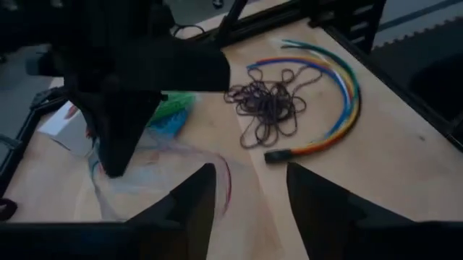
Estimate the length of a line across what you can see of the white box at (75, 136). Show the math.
Physical span ≈ 9.1 cm
Endpoints: (53, 115), (90, 150)
Span in the image = √((90 − 53)² + (150 − 115)²) = 51 px
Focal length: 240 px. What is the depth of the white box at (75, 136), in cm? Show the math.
Depth = focal length × physical span ÷ span in the image = 240 × 9.1 ÷ 51 = 42.8 cm
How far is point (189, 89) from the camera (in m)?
0.125
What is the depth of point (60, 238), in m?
0.035
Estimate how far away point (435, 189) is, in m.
0.268
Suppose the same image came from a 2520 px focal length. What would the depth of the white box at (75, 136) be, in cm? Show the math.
Depth = focal length × physical span ÷ span in the image = 2520 × 9.1 ÷ 51 = 449.6 cm
